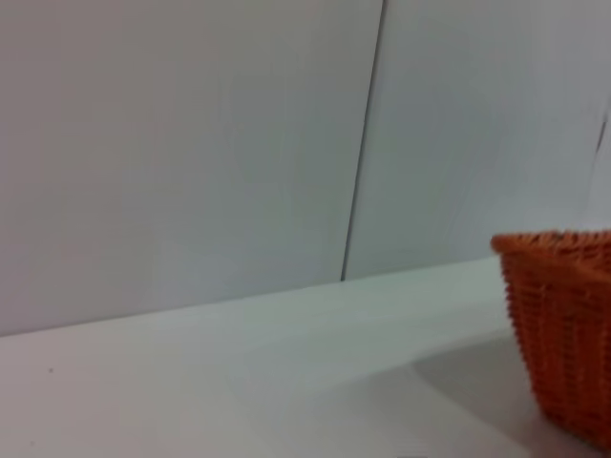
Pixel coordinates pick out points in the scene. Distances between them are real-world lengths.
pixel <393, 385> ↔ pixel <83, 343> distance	22 centimetres.
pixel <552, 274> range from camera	34 centimetres.
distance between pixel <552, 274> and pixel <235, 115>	25 centimetres.
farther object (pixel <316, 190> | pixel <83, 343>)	Pixel <316, 190>.
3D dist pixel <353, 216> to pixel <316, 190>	5 centimetres.
